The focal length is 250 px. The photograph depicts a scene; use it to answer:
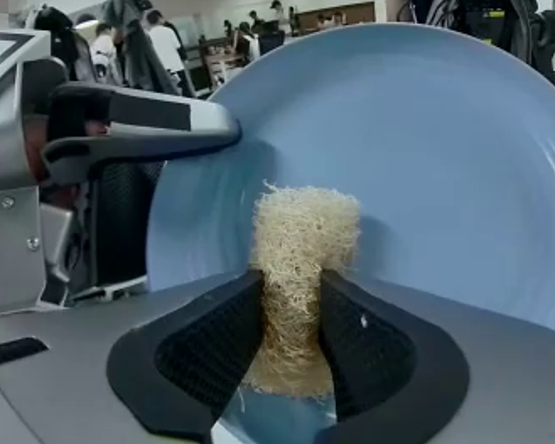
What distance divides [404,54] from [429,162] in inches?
2.19

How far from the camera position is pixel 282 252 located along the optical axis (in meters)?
0.10

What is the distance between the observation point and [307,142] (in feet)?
0.41

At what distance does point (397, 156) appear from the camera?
117 millimetres

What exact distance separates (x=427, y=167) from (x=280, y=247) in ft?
0.27

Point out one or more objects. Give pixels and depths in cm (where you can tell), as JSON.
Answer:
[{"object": "plate", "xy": [466, 176]}, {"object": "sponge", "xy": [296, 276], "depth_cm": 10.3}]

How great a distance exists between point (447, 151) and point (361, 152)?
44 millimetres

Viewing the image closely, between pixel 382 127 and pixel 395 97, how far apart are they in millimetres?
17

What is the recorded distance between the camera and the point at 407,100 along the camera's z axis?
0.346 ft

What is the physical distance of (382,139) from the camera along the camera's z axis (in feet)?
0.38

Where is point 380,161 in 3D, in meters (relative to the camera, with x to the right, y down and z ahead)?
(0.052, -0.029, 0.120)

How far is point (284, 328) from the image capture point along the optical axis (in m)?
0.11

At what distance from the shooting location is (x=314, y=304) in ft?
0.34

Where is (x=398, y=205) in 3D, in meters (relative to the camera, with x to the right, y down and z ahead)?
(0.062, -0.007, 0.123)

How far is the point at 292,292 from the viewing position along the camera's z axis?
10.5 cm
